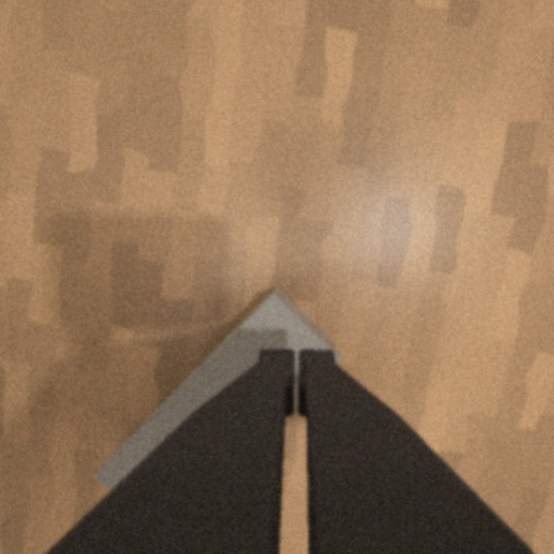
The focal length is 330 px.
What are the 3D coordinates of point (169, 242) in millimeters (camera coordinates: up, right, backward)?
(15, -47, -150)

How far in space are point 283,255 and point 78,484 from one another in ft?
0.495

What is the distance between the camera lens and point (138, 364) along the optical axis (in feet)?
0.514

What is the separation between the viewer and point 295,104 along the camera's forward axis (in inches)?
5.57

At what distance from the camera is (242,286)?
0.150m

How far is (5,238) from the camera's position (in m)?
0.155

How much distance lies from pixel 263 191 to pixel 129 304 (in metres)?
0.079

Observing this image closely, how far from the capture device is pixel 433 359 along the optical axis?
0.148m

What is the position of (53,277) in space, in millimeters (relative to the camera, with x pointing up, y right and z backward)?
(-1, -100, -155)

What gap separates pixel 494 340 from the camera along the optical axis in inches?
5.71

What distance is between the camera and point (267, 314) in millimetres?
129

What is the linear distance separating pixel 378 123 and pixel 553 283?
0.353 ft

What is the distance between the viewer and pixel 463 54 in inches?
5.32

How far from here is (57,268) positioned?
155 mm

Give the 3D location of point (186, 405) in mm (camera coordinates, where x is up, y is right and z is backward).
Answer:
(-53, -36, -135)
